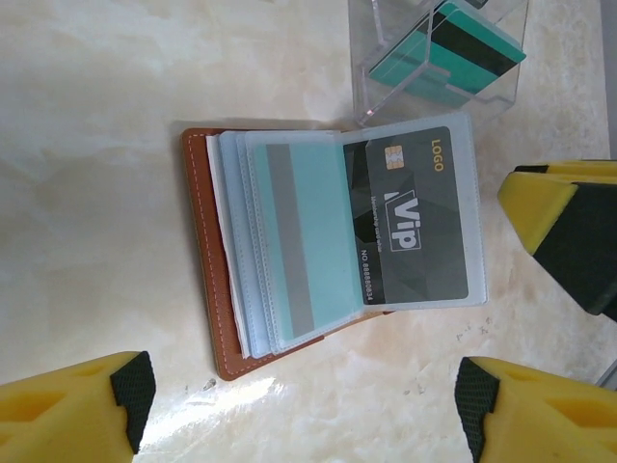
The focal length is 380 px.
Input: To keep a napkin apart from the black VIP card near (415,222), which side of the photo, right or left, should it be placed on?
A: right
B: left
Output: B
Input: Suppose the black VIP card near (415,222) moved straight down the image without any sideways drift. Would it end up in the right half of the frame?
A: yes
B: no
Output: A
